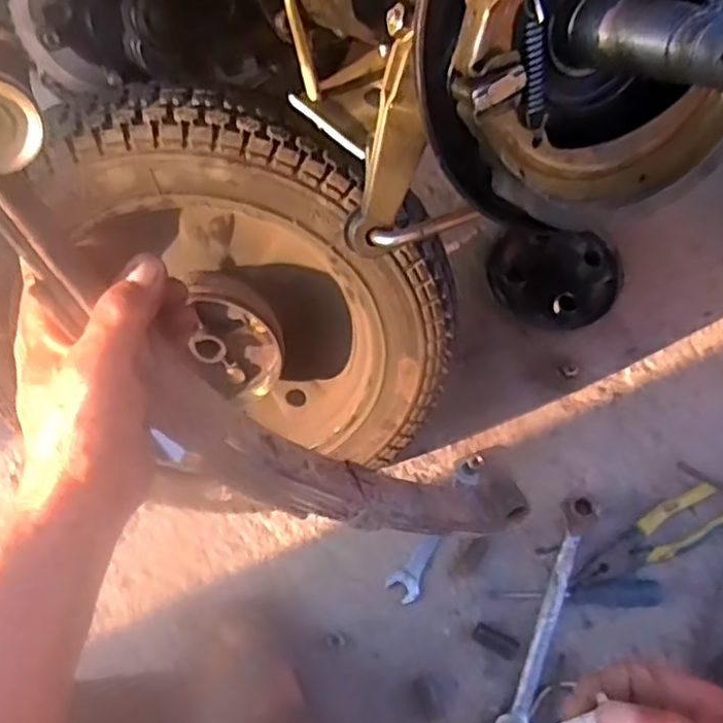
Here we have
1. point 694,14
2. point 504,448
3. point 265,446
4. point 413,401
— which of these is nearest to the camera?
point 694,14

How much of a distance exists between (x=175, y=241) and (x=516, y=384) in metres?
0.444

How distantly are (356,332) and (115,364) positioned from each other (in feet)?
1.149

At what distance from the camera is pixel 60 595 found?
0.309 m

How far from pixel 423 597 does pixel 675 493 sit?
1.025 feet

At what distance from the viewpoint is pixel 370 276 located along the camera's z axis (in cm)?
57.6

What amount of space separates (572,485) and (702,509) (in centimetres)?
14.3

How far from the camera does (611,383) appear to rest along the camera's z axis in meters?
0.863

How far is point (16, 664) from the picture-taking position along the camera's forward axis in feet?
0.962

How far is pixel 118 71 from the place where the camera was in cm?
50.3

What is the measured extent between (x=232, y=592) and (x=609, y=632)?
41.4cm

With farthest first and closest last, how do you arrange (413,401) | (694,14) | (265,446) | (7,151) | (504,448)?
(504,448) > (413,401) > (265,446) > (7,151) > (694,14)

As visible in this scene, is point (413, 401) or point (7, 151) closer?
point (7, 151)

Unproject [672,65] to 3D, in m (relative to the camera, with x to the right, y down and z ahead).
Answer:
(0.092, -0.087, 0.214)

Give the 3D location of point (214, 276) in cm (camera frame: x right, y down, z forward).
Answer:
(-12.7, -7.3, 61.0)

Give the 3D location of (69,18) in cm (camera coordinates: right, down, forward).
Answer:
(-19.8, -23.2, 48.2)

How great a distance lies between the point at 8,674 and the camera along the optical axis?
0.291 m

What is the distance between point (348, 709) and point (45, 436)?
54.2cm

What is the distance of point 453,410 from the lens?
85.7cm

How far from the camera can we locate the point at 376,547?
2.576 feet

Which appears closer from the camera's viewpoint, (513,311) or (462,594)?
(462,594)

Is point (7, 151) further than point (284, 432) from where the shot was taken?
No

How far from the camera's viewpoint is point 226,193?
20.55 inches
